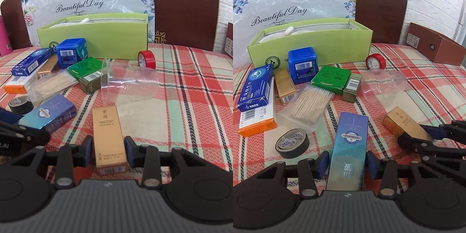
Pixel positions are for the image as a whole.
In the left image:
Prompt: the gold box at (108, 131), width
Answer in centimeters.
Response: 3 centimeters

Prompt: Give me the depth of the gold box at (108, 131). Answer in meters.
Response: 0.14 meters

